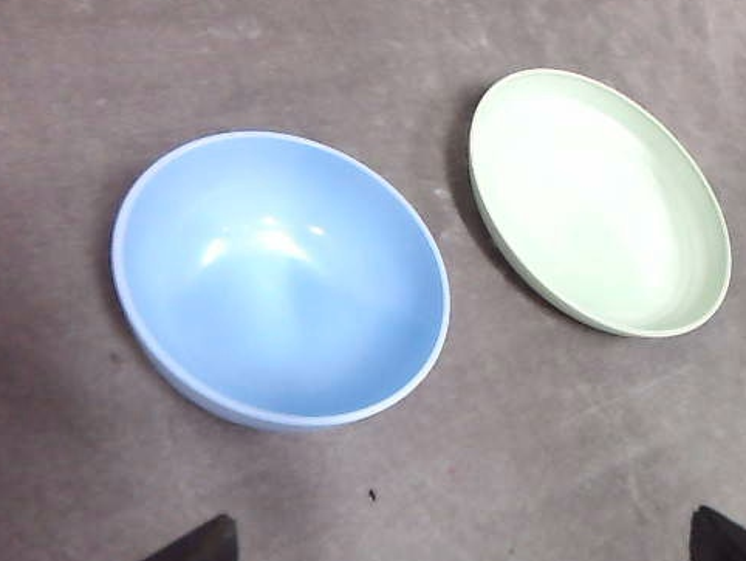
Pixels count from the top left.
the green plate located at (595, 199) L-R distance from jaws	Right: 0.086 meters
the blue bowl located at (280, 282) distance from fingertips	0.239 meters
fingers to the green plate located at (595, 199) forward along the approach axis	0.381 meters
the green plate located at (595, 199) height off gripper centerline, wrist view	Up: 0.007 meters
